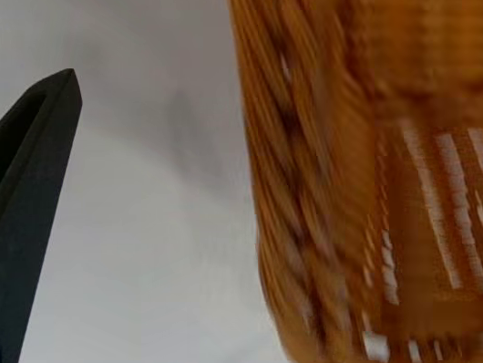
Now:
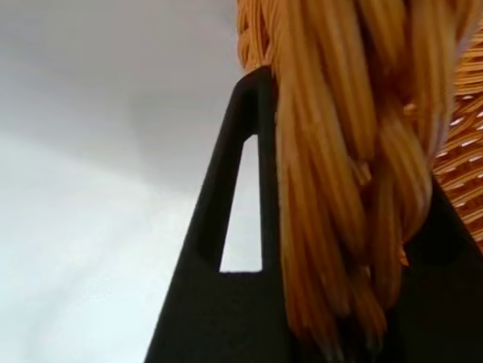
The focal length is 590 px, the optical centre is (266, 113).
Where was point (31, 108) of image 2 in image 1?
[193, 155]
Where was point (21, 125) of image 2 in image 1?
[182, 172]
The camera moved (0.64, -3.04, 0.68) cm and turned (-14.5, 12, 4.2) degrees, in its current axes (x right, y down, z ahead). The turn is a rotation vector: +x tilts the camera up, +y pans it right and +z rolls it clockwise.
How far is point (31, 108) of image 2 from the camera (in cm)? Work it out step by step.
In image 1: (193, 155)
Lens distortion: small
Without the rotation = (193, 155) rotated by (14.5, -12, -4.2) degrees = (58, 13)
Disparity in y = 13 - 108 = -95 px
Pixels from centre = 13 - 113 = -100 px
Depth = (focal length · move down - pixels from centre · move ahead) / disparity = (590 · (-3.04) - (-100) · 0.68) / (-95) = (-1793.6 - (-68)) / (-95) = -1725.6 / (-95) = 18.2 cm
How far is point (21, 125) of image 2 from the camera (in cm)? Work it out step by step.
In image 1: (182, 172)
Lens distortion: small
Without the rotation = (182, 172) rotated by (14.5, -12, -4.2) degrees = (48, 32)
Disparity in y = 32 - 125 = -93 px
Pixels from centre = 32 - 113 = -81 px
Depth = (focal length · move down - pixels from centre · move ahead) / disparity = (590 · (-3.04) - (-81) · 0.68) / (-93) = (-1793.6 - (-55.08)) / (-93) = -1738.52 / (-93) = 18.7 cm
